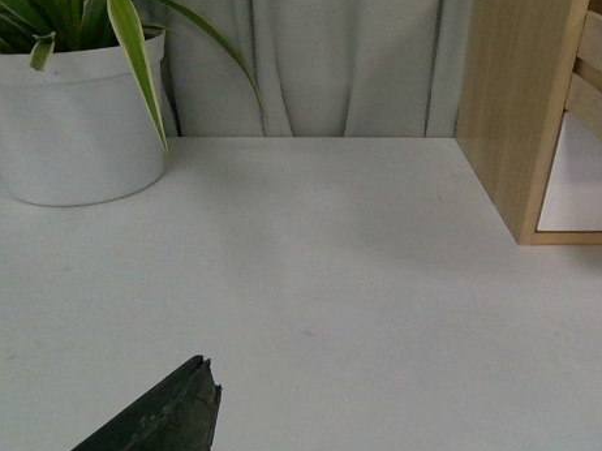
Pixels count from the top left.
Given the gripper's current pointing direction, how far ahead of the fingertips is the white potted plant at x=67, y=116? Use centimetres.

Around 34.4 cm.

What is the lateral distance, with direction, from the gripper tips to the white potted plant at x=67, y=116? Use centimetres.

25.6 cm to the left.

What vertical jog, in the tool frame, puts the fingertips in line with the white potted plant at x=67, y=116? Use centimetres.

3.1 cm down.

